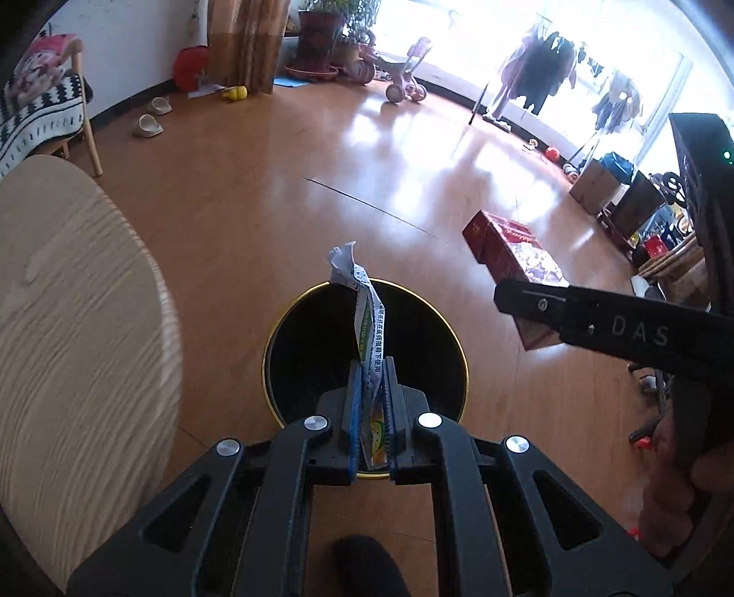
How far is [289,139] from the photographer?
101.0 cm

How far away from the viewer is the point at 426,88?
224.1 centimetres

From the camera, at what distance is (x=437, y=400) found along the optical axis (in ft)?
1.16

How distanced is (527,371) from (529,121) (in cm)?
269.9

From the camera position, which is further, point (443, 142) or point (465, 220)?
point (443, 142)

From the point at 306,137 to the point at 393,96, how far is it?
1.02 m

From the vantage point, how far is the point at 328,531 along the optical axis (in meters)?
0.36

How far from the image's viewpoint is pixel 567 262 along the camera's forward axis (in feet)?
3.48

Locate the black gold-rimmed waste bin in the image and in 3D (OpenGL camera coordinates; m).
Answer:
(451, 339), at (0.106, -0.054, -0.345)

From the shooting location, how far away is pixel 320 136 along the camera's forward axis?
1081 mm

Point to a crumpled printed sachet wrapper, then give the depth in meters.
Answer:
(368, 318), 0.126 meters

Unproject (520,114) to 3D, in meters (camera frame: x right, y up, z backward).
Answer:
(1.518, 1.818, -2.062)

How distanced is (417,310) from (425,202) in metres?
0.71

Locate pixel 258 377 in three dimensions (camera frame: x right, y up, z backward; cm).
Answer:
(-20.9, -15.4, -49.6)

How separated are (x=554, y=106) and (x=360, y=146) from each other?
2.34 metres

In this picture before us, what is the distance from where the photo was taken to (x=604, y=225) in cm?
168.7

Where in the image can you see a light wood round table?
(69, 322)

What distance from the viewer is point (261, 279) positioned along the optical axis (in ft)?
2.02

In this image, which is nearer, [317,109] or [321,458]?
[321,458]

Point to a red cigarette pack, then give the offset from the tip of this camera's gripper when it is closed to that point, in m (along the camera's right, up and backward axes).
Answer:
(513,249), offset (0.080, 0.061, -0.009)

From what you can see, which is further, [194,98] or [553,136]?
[553,136]
